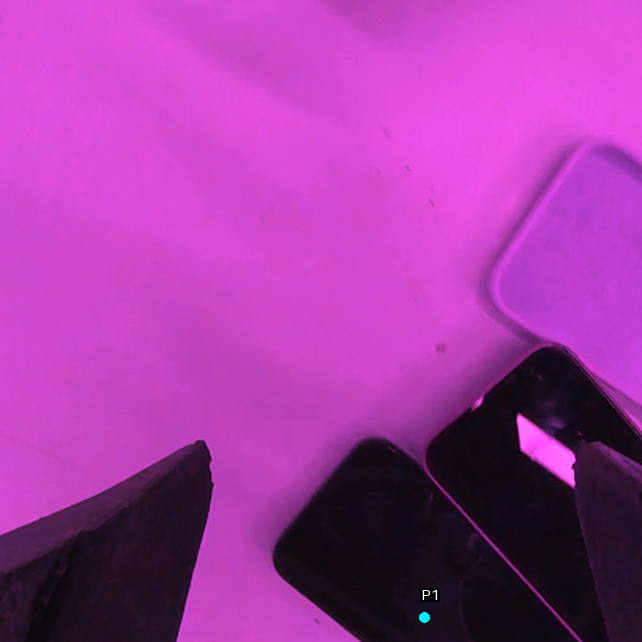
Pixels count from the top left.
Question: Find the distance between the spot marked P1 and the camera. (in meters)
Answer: 0.25

